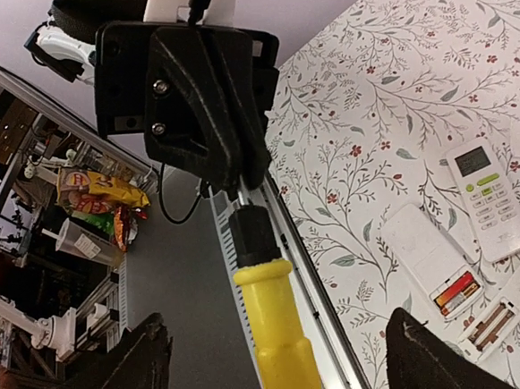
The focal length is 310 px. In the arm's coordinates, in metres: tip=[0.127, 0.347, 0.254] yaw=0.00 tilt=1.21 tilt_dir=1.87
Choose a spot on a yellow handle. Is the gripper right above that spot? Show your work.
Yellow handle: at (284, 352)
Spot straight below the gripper: (276, 329)
Error right in the picture: about 0.011 m
Error up in the picture: about -0.009 m
Picture right, in the arm's axes = (cos(yaw), sin(yaw)) = (cos(0.00), sin(0.00)) = (1.000, 0.000)
Picture up, in the arm's axes = (-sin(yaw), cos(yaw)) = (0.000, 1.000)
Move = error right * picture right + error up * picture up = 0.011 * (1.000, 0.000) + (-0.009) * (0.000, 1.000) = (0.011, -0.009) m
Goal = tip + move = (0.127, 0.347) + (0.011, -0.009) = (0.138, 0.338) m
Distance to move = sqrt(0.011^2 + (-0.009)^2) = 0.014 m
Lined up (within 0.02 m)? 0.014 < 0.02, so yes
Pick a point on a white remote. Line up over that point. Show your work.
White remote: at (500, 225)
Spot straight below the gripper: (276, 329)
Error right in the picture: about 0.103 m
Error up in the picture: about 0.088 m
Picture right, in the arm's axes = (cos(yaw), sin(yaw)) = (cos(0.00), sin(0.00)) = (1.000, 0.000)
Picture up, in the arm's axes = (-sin(yaw), cos(yaw)) = (0.000, 1.000)
Move = error right * picture right + error up * picture up = 0.103 * (1.000, 0.000) + 0.088 * (0.000, 1.000) = (0.103, 0.088) m
Goal = tip + move = (0.127, 0.347) + (0.103, 0.088) = (0.230, 0.435) m
Distance to move = sqrt(0.103^2 + 0.088^2) = 0.135 m
Lined up to begin with (within 0.02 m)? 0.135 >= 0.02, so no
